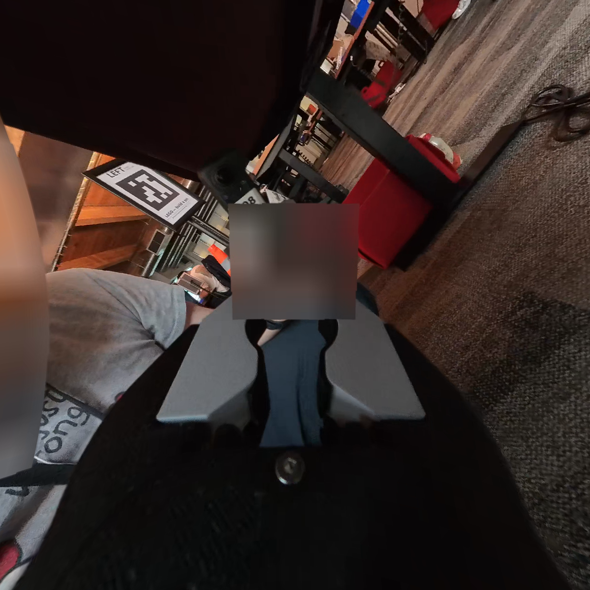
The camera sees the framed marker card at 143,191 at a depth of 34.7 in.
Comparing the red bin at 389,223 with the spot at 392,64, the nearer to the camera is the red bin at 389,223.
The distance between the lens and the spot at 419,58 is 101.5 in.
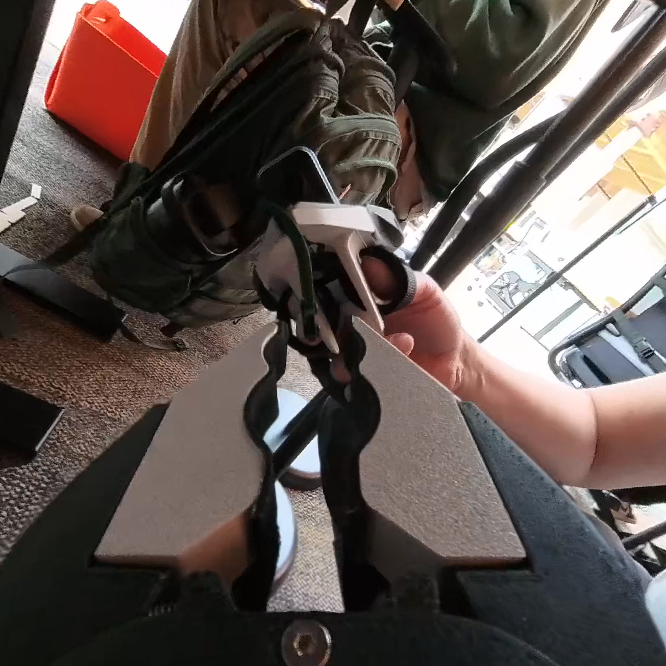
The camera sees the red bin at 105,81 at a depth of 44.5 in.
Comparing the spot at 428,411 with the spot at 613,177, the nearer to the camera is the spot at 428,411.
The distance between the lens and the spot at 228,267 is 21.8 in.
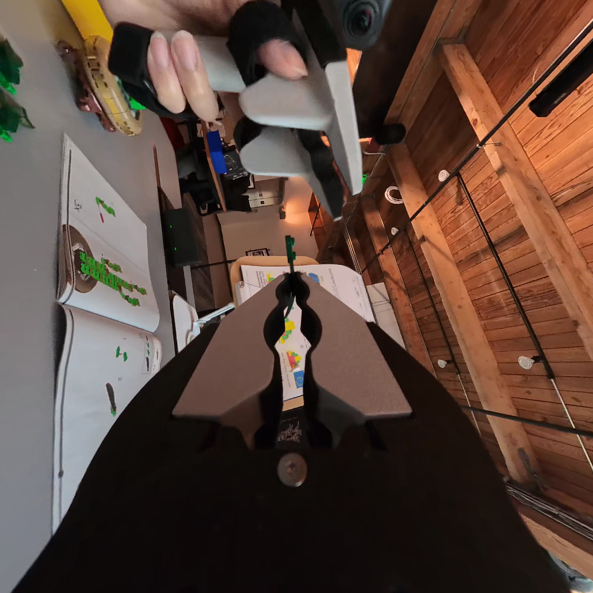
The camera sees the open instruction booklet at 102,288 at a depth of 10.6 in.
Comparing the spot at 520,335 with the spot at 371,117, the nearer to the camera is the spot at 520,335.
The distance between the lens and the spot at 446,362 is 142.0 in.
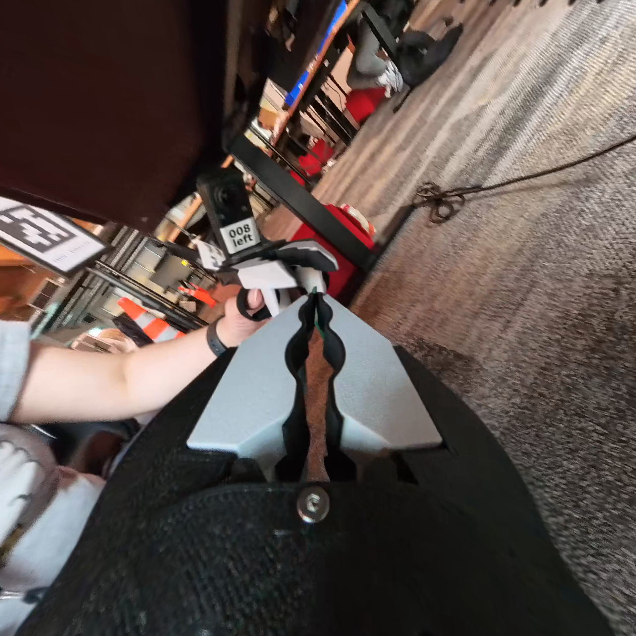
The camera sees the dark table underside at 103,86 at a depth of 12.3 in.
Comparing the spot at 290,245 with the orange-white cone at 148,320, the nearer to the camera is the spot at 290,245.
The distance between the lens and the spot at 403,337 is 27.9 in.
